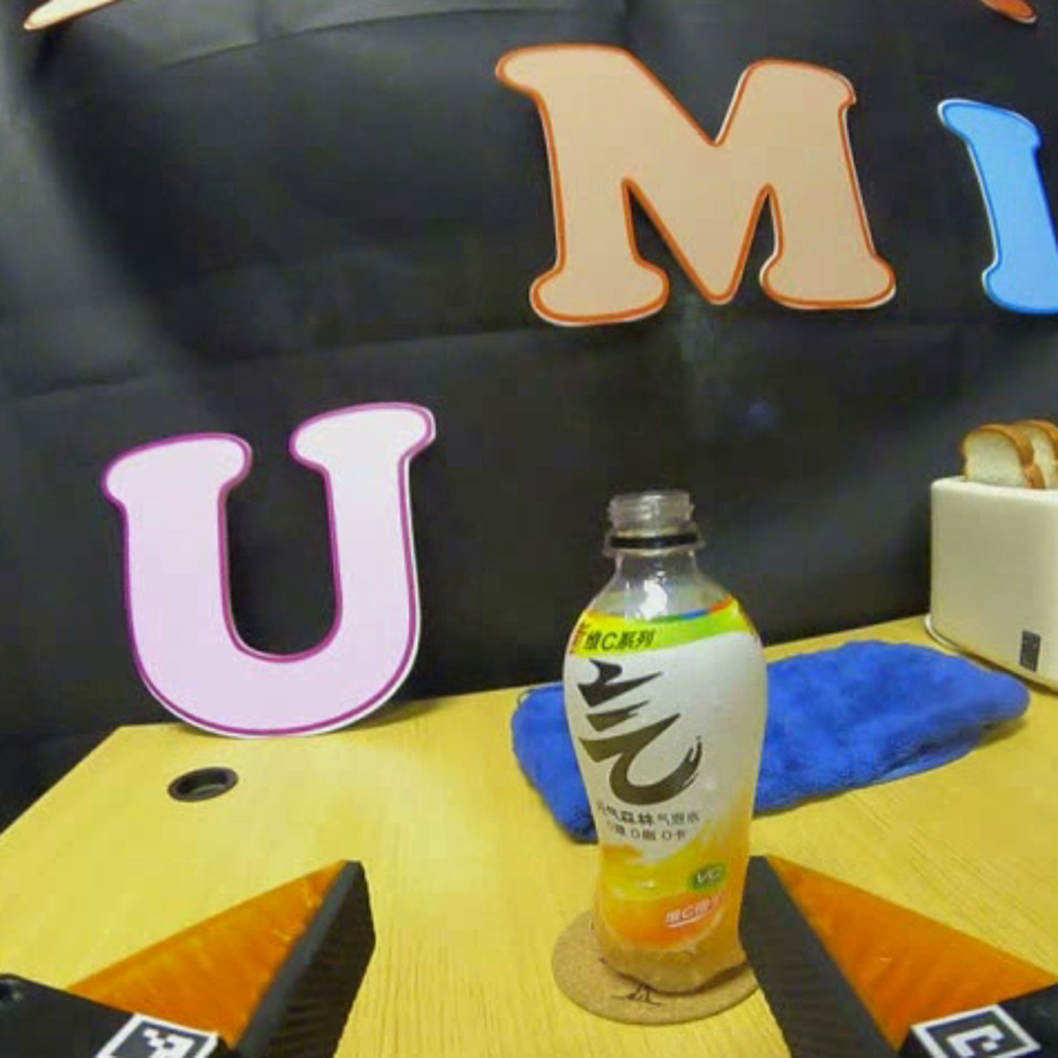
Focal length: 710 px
Which is the far one, the round wooden coaster seen at (587, 981) or the bottle seen at (667, 681)?
Answer:
The round wooden coaster
how wide the bottle seen at (667, 681) is (metres)?
Answer:
~0.051 m
depth of the white toaster seen at (1043, 552)
Report lengths in metres.
Answer:
~0.398 m
